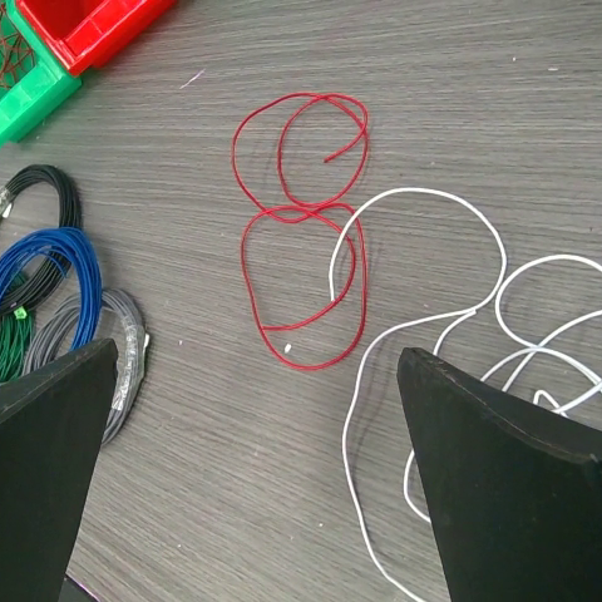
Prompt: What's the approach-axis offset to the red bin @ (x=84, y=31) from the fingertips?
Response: 35.4 cm

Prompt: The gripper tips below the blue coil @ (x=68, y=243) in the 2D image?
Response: yes

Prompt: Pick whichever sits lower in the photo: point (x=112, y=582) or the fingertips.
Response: point (x=112, y=582)

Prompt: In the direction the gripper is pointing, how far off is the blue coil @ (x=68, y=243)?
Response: 19.2 cm

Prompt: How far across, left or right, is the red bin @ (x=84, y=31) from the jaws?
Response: 15.0 cm left

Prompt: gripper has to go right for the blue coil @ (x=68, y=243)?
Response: no

